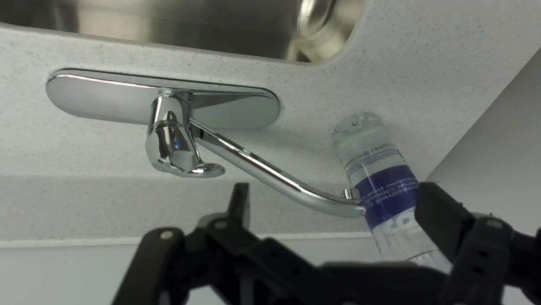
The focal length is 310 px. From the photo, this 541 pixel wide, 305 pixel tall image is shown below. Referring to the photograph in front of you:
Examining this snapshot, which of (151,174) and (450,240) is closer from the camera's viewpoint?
(450,240)

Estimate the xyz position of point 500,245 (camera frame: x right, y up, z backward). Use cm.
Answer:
(7.2, -2.9, -9.8)

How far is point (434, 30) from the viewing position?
13.82 inches

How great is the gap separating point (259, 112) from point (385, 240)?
0.21 meters

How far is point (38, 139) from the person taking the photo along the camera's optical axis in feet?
1.24

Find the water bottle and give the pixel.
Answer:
(386, 191)

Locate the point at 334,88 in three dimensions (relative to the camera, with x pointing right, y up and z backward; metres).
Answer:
(0.079, 0.080, -0.387)

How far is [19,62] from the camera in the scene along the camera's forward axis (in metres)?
0.31

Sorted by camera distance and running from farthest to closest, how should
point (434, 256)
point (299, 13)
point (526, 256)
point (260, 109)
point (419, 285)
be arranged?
1. point (299, 13)
2. point (260, 109)
3. point (434, 256)
4. point (526, 256)
5. point (419, 285)

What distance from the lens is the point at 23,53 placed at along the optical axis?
0.30 metres

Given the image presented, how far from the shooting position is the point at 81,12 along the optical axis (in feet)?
1.28

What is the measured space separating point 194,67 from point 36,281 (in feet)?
0.95

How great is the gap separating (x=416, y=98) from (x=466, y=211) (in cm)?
33.1

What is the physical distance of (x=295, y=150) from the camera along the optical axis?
0.46m

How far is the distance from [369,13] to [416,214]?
0.802 ft

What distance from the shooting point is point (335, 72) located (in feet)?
1.22

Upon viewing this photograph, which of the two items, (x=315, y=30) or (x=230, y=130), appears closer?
(x=230, y=130)

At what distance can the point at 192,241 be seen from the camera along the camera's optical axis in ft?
0.37
